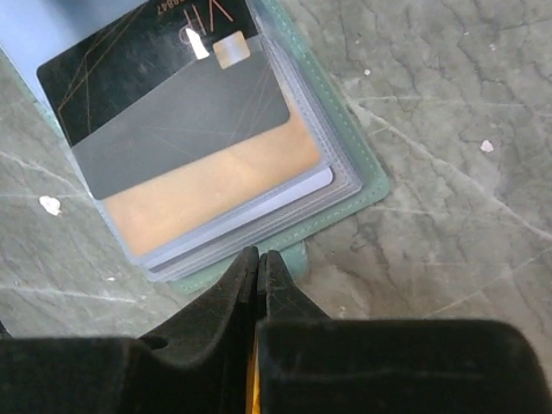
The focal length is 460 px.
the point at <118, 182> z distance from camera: 169 mm.
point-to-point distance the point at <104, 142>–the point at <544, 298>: 174 mm.
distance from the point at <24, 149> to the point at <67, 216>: 34 mm.
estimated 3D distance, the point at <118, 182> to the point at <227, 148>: 46 mm.
